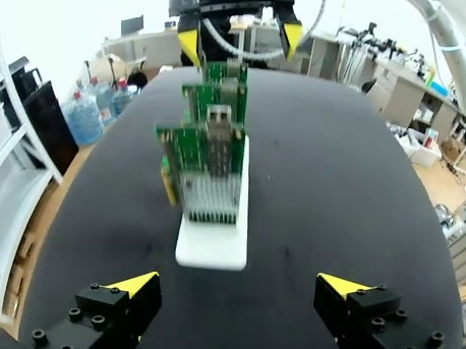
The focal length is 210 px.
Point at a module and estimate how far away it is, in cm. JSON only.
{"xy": [202, 148], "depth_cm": 14.8}
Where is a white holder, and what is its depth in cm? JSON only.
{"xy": [217, 246], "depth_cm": 24.0}
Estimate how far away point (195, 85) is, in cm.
18.3
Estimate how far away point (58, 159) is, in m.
1.19
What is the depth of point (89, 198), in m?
0.27
